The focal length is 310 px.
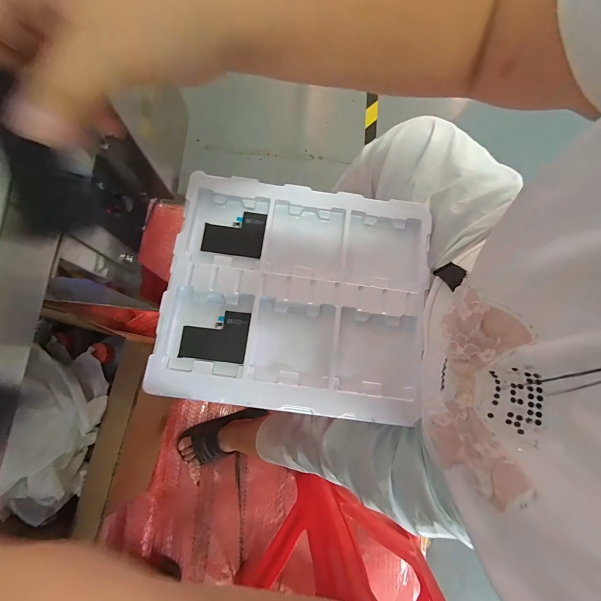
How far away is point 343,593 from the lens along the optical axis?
49.7 cm

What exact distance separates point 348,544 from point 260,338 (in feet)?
1.672

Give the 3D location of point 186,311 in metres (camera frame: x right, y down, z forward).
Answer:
(-0.136, 0.013, 0.367)

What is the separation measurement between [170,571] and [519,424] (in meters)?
0.962

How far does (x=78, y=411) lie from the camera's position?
1.782 feet

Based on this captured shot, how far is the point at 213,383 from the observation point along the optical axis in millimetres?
349

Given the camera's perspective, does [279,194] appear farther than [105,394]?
No

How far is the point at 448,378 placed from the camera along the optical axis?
0.238 metres

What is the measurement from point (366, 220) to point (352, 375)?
19.9cm

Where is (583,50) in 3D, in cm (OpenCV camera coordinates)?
(13.5, -11.9, 14.7)

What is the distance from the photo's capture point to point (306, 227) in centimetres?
40.3

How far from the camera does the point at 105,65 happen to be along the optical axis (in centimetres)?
13.8

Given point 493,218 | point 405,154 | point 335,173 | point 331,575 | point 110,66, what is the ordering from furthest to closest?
point 335,173 > point 331,575 > point 405,154 > point 493,218 > point 110,66

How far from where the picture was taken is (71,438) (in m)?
0.547

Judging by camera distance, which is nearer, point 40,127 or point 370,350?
point 40,127

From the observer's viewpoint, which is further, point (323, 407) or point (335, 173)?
point (335, 173)

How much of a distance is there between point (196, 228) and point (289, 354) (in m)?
0.197

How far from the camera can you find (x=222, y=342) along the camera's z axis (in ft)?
1.204

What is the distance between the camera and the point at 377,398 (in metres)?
0.359

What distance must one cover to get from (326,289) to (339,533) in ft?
1.806

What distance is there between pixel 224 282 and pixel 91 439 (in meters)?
0.452

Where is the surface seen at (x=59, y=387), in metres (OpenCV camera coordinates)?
(-0.441, 0.158, 0.562)

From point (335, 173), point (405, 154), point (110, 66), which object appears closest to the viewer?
point (110, 66)
